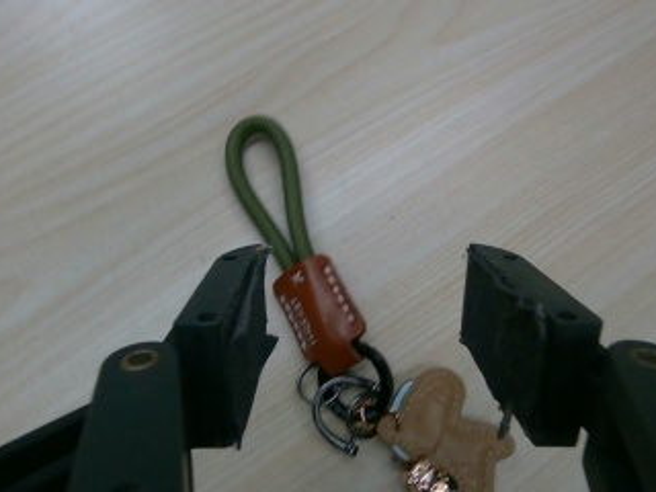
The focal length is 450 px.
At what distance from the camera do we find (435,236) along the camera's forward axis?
0.18 metres

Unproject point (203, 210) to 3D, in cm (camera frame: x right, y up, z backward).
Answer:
(-4.9, 1.4, -17.6)

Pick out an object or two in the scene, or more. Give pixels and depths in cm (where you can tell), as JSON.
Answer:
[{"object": "metal rings", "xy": [347, 394]}, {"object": "bear charm", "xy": [439, 417], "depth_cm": 15.2}]

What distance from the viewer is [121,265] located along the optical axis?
0.551 feet

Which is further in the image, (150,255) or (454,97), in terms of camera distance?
(454,97)

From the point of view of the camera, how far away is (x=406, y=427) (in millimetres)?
149

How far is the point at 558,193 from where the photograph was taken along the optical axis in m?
0.18

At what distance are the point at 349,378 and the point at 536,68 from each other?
0.530 feet

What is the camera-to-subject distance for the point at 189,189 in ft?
0.58

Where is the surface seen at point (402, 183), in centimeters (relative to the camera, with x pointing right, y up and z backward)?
(3.1, 2.6, -18.3)

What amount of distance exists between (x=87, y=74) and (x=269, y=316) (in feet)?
0.43

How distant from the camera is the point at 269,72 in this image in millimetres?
195

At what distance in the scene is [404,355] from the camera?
16.2 centimetres

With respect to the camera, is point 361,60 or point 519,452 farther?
point 361,60

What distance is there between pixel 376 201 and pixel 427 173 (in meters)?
0.03

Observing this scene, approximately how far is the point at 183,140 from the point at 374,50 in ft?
0.31

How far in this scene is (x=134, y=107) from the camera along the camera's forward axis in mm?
188

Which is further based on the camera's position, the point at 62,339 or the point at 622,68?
the point at 622,68
